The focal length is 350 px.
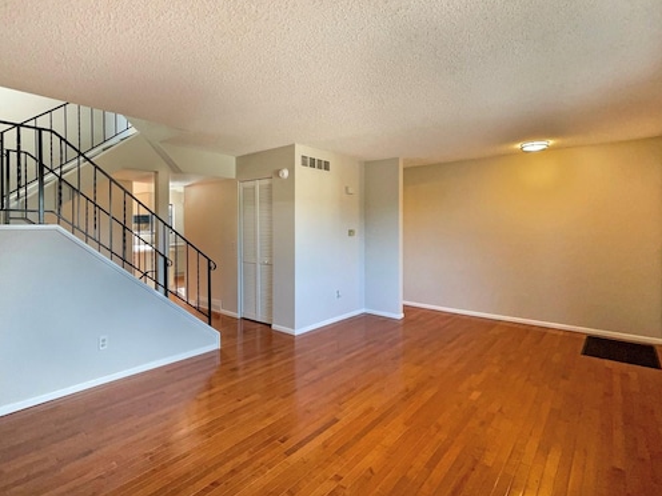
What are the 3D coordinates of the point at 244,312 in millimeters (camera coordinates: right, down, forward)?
(-1375, 1000, 5551)

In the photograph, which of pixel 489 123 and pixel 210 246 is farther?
pixel 210 246

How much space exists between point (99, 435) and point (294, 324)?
2574mm

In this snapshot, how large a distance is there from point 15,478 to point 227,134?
3.30m

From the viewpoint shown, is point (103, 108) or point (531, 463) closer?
point (531, 463)

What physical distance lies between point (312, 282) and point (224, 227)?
5.86 feet

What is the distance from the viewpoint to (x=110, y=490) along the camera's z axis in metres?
1.95

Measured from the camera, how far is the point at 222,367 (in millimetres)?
3648

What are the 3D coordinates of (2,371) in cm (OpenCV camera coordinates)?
(-253, 94, 262)

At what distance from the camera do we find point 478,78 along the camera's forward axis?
2.51 meters

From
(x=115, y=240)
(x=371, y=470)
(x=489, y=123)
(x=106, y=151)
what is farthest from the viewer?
(x=115, y=240)

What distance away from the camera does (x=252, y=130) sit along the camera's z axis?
375 cm

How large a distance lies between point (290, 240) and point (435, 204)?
277cm

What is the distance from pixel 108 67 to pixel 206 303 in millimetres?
4603

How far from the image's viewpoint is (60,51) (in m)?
1.91

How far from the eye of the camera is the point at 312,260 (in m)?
4.95

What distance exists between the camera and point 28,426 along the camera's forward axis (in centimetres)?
252

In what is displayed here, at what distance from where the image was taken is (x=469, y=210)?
5729 millimetres

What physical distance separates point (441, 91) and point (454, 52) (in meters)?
0.65

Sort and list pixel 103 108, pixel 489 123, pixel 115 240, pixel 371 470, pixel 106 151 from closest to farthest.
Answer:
pixel 371 470, pixel 103 108, pixel 489 123, pixel 106 151, pixel 115 240

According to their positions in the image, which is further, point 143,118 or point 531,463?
point 143,118

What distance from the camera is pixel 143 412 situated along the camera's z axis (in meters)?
2.75

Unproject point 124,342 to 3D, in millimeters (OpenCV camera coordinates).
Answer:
(-1987, 893, 3329)
